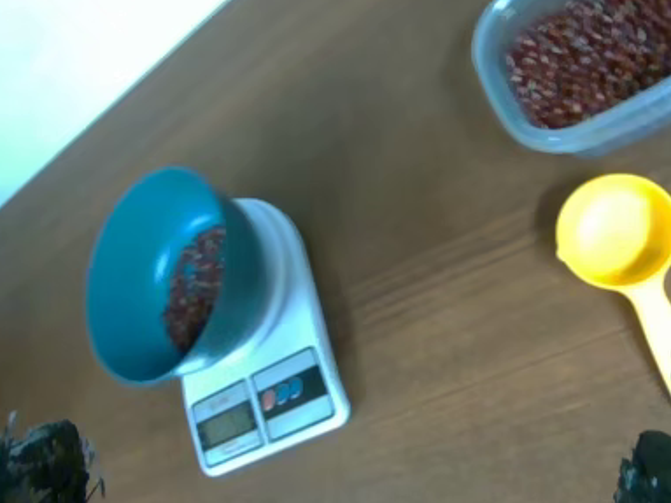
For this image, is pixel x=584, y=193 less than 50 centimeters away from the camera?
Yes.
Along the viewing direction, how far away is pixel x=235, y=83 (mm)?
597 millimeters.
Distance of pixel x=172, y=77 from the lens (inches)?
26.2 inches.
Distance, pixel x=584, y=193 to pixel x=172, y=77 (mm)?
507 millimeters.
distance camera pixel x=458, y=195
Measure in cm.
41.4 centimeters.
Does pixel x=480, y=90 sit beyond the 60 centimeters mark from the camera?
No.
